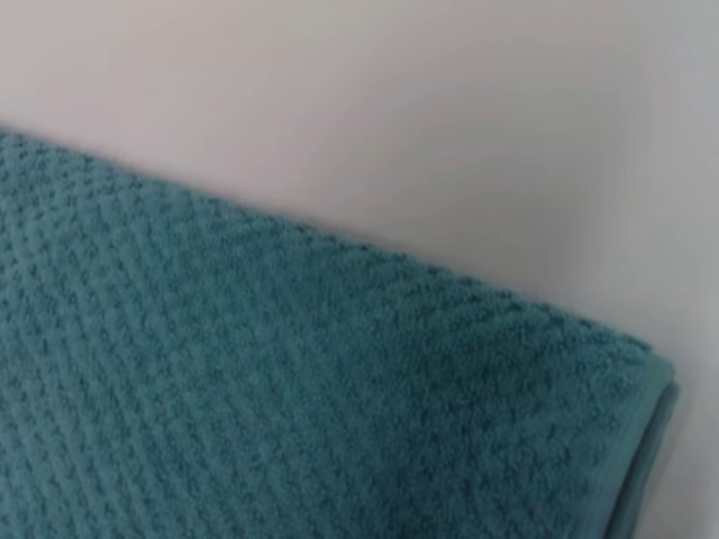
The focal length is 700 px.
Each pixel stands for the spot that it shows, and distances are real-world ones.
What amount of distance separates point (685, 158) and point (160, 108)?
6.58 inches

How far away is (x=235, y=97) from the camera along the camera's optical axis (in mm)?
233

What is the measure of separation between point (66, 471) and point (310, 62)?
0.151m

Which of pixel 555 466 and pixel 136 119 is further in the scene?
pixel 136 119

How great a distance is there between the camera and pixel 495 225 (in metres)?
0.212

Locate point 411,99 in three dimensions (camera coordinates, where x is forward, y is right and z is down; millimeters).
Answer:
(222, 22, -52)

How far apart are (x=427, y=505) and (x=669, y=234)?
0.104 meters

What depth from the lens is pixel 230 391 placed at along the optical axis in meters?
0.212

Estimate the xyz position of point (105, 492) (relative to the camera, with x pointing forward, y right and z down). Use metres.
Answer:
(0.215, -0.072, 0.070)

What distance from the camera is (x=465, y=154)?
216 millimetres

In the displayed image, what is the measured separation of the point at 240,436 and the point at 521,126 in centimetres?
12.7

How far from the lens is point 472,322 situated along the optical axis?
0.200 meters

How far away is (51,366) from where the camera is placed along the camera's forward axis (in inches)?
8.88

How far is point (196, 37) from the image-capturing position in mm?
242

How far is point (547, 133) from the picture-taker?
8.39 inches

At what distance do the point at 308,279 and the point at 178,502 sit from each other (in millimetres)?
77

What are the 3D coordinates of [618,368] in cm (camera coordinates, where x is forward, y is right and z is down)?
(19.1, 7.5, 2.9)

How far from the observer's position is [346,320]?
0.208 meters

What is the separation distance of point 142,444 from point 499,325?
0.114 m
